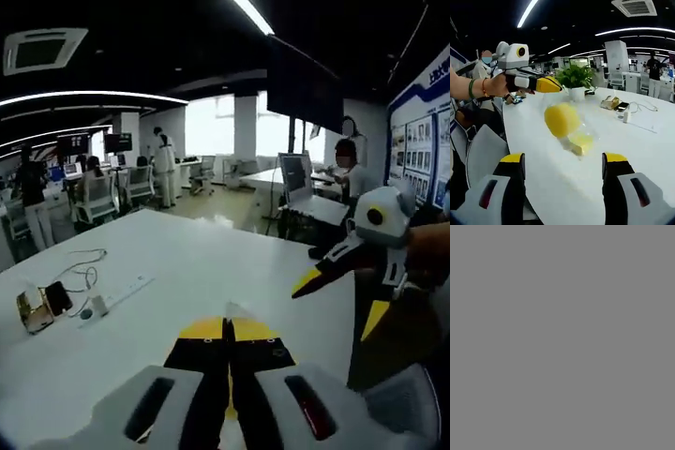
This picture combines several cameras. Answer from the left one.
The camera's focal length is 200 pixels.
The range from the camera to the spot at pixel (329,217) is 0.8 metres.
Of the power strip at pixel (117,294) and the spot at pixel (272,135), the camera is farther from the spot at pixel (272,135).
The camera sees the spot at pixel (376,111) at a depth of 2.9 metres.
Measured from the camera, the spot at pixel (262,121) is 4.4 metres away.
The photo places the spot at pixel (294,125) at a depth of 0.9 metres.
